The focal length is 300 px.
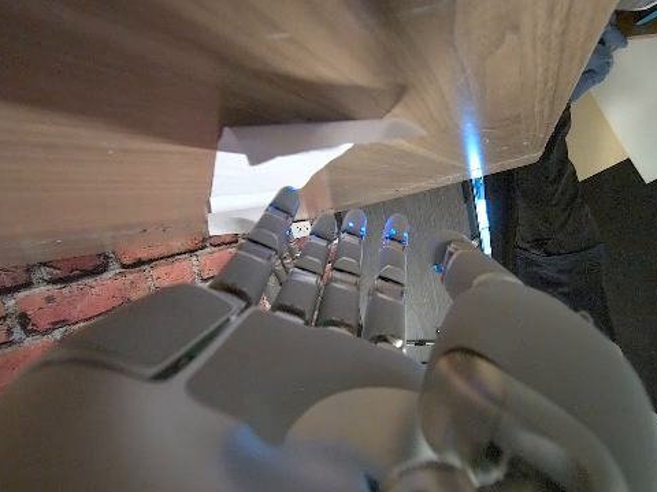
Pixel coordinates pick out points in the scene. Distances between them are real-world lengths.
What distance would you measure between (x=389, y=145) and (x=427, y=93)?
8.1cm

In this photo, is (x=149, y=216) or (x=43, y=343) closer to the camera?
(x=149, y=216)

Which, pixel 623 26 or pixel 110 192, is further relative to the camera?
pixel 623 26

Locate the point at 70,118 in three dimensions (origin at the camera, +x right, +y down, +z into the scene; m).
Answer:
(-0.080, -0.037, 0.112)

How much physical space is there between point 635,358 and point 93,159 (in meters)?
2.326

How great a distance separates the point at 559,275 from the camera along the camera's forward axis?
1075mm

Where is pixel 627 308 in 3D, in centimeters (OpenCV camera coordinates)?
(165.4, 31.8, 143.6)

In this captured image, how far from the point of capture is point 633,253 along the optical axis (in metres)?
1.387

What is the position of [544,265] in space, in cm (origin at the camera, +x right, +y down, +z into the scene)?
(87.4, 7.4, 110.9)

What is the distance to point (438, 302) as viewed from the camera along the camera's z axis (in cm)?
210.0

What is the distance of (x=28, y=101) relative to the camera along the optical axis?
0.325 ft

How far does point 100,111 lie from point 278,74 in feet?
0.188

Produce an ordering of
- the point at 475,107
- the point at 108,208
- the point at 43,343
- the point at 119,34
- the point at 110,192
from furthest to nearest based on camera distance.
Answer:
the point at 43,343, the point at 108,208, the point at 110,192, the point at 475,107, the point at 119,34

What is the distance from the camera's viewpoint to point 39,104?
0.101m

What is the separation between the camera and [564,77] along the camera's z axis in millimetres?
147

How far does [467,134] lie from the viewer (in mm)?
237

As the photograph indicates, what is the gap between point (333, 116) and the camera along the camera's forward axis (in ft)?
0.487

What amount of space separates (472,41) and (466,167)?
16.84 inches

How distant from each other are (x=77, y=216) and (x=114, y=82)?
0.214 meters

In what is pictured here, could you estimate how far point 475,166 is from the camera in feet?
1.611

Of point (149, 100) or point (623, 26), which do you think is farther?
point (623, 26)

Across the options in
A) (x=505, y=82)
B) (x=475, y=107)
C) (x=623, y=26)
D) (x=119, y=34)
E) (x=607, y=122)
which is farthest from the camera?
(x=607, y=122)

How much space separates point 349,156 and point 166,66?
0.155m
